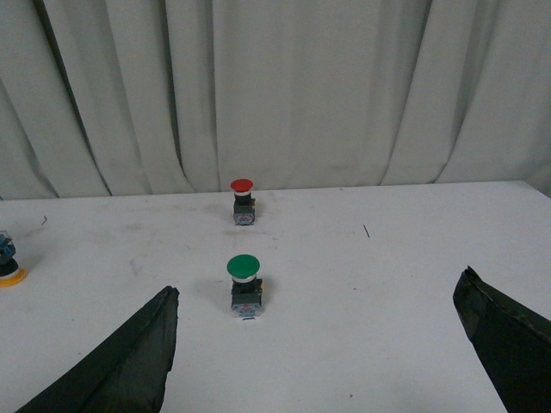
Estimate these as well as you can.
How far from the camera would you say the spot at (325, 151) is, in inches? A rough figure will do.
around 26 inches

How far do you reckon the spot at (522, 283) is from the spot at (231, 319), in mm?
around 398 millimetres

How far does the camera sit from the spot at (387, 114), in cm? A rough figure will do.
around 62 centimetres

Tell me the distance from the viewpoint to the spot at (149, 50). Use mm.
around 536 millimetres

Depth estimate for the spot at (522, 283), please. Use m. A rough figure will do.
around 0.47 metres

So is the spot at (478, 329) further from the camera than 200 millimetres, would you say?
no

